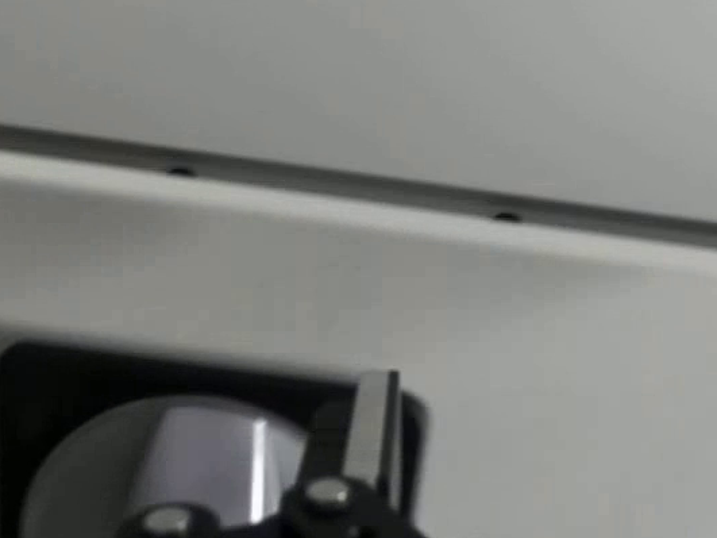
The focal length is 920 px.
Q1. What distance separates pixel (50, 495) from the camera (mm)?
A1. 197 millimeters.

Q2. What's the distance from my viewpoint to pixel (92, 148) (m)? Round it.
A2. 0.42 meters.

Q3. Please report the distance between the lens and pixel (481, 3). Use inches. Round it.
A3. 16 inches.

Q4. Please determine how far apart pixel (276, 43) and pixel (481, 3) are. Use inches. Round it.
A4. 4 inches.

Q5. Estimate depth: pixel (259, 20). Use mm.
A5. 415 millimeters.

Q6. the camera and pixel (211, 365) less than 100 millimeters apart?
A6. Nope.

